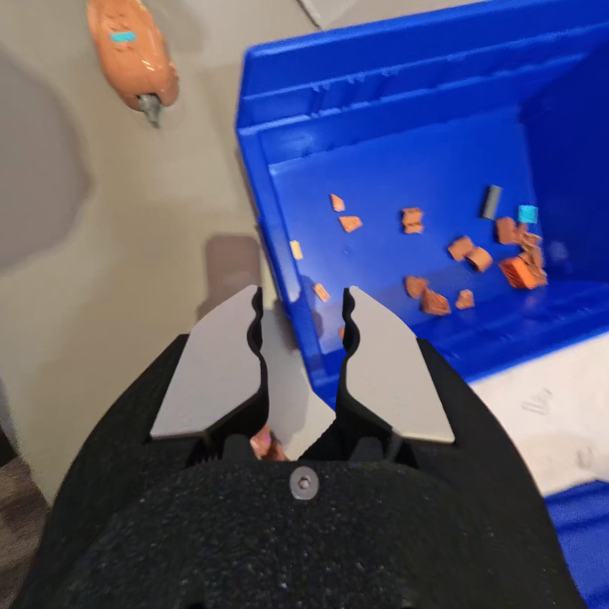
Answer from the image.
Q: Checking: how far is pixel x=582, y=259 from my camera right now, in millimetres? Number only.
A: 245
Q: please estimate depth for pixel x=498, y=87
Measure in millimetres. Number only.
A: 214
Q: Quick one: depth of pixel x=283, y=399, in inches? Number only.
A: 10.0
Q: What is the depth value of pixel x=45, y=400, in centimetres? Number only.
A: 22.3
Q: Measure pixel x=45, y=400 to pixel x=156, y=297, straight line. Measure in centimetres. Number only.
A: 12.9
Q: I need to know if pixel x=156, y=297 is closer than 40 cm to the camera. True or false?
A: True
